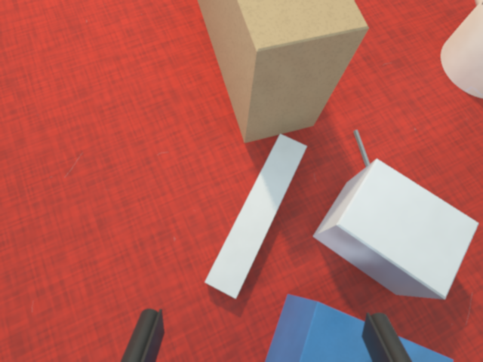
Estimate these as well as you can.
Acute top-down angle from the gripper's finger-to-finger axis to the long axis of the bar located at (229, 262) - 65°
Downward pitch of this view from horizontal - 72°
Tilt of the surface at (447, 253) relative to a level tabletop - 0°
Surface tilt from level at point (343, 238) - 90°
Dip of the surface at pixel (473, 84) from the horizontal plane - 87°
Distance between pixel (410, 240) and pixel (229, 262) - 0.102 m
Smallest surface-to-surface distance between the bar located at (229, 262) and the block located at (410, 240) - 0.030 m
